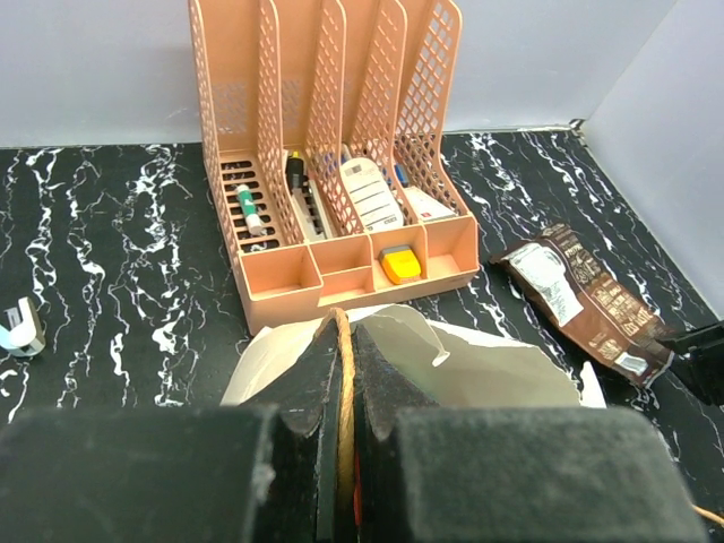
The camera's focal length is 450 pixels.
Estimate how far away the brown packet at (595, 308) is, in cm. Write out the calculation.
Real span ~ 25.6 cm
Edges: (526, 241), (661, 373)
Span in pixels = sqrt((661 - 526)**2 + (373 - 241)**2) = 189 px
Depth = focal length * real span / span in pixels = 450 * 25.6 / 189 = 61.0 cm
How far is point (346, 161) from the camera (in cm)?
74.0
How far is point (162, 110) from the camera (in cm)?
67.9
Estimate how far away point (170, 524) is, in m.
0.028
